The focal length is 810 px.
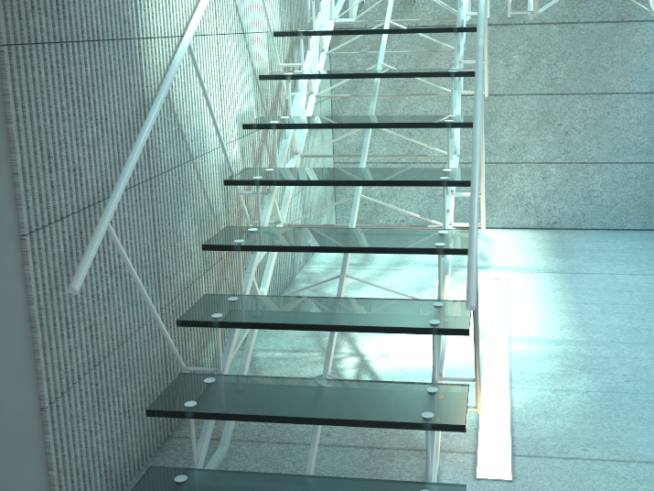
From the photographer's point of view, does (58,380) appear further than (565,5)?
No

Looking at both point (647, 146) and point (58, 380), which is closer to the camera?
point (58, 380)

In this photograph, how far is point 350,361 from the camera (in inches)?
121

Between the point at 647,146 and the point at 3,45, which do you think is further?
the point at 647,146

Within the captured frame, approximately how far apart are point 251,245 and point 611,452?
123cm

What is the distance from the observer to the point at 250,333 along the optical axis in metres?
2.70

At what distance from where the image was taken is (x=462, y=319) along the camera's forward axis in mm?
2256

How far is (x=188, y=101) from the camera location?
2680mm

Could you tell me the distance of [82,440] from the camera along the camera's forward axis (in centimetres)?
207

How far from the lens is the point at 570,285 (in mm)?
3803

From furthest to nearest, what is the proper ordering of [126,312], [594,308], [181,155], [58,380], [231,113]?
[594,308], [231,113], [181,155], [126,312], [58,380]

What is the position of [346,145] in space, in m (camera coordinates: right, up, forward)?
(0.12, 0.61, 4.93)

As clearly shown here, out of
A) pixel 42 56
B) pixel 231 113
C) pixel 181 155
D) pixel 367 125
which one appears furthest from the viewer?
pixel 231 113

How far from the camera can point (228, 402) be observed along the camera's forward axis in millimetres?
2191

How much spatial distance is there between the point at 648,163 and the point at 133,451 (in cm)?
345

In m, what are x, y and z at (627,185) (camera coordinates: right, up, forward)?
(1.76, 0.35, 4.64)

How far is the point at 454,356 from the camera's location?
3069 mm

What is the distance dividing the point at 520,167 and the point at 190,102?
261 centimetres

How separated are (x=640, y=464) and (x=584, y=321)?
1130mm

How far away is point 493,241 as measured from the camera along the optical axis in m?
4.61

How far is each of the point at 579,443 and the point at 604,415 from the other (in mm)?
211

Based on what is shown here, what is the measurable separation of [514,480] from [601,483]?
0.23 meters

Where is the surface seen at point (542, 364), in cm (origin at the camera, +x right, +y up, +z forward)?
(79, -43, 297)
